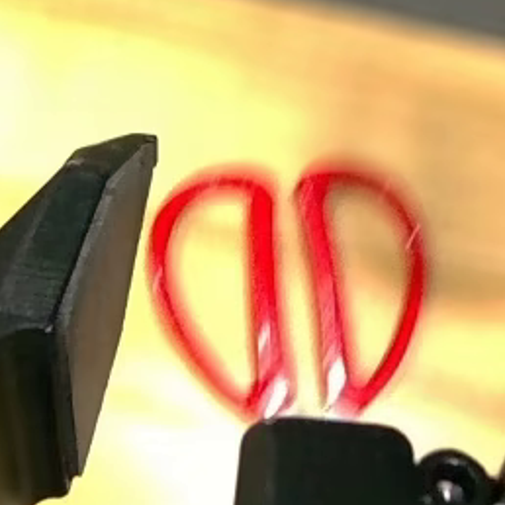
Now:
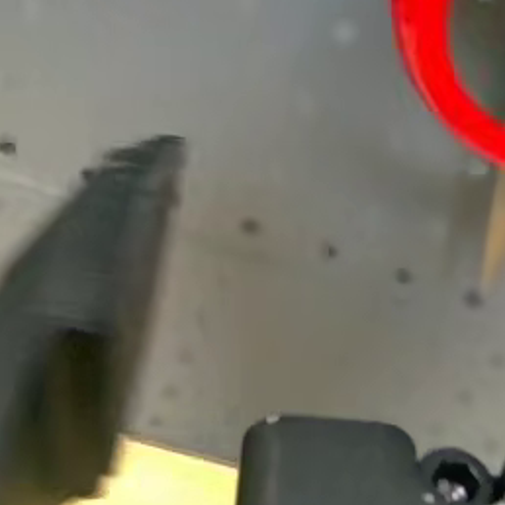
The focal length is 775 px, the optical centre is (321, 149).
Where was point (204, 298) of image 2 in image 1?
out of view
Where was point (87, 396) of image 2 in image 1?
on the gripper
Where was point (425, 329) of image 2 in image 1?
out of view
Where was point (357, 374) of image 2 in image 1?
out of view
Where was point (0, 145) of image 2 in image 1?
out of view
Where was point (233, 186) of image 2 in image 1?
out of view
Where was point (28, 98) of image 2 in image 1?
out of view
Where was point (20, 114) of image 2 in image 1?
out of view
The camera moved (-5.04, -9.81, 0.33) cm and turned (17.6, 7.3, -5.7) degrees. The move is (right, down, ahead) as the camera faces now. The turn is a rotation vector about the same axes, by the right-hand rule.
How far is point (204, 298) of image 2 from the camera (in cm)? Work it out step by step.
Match in image 1: out of view, so can't triangulate
Depth by eye ≈ 25.0 cm
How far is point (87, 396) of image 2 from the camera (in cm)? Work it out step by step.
Match in image 1: it moves with the camera, so can't triangulate
Depth by eye ≈ 8.6 cm
